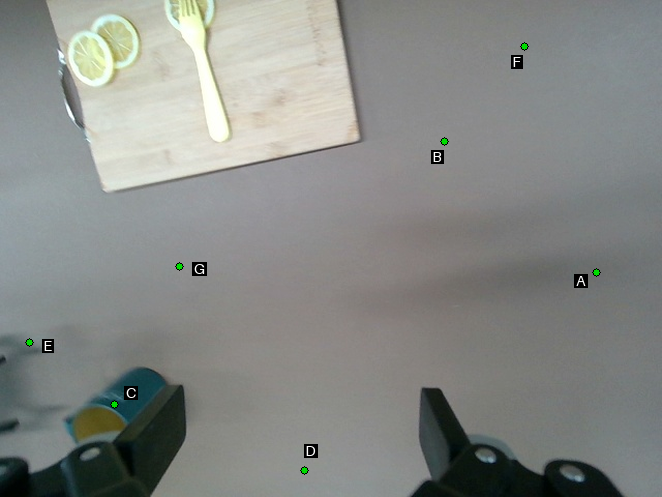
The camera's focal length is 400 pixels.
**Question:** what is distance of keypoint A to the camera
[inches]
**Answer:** About 18.8 in

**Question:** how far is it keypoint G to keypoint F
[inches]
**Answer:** About 19.5 in

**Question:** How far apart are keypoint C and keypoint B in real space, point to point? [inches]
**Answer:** About 20.3 in

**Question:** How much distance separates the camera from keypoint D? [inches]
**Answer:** About 23.0 in

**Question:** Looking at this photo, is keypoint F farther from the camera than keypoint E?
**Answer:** No

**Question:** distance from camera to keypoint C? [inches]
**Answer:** About 19.5 in

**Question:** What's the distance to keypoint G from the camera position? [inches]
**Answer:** About 21.2 in

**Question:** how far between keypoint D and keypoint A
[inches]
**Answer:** About 18.8 in

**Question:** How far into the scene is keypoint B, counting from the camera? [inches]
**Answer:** About 18.3 in

